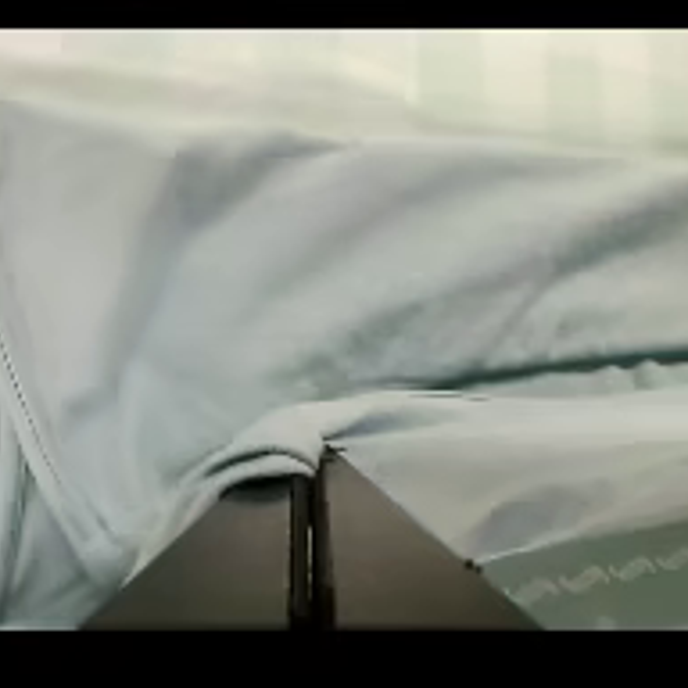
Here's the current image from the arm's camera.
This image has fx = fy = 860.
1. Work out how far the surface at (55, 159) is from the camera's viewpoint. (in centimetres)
I'd estimate 28.7 cm.
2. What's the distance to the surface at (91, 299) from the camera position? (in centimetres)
Maybe 28.0 cm.
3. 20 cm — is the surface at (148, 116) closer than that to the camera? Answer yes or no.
no
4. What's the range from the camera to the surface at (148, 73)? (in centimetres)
It's roughly 30.9 cm from the lens.
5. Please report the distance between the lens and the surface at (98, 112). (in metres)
0.295 m.
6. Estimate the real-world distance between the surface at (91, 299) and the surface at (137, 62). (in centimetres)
Roughly 9.1 cm in a straight line.
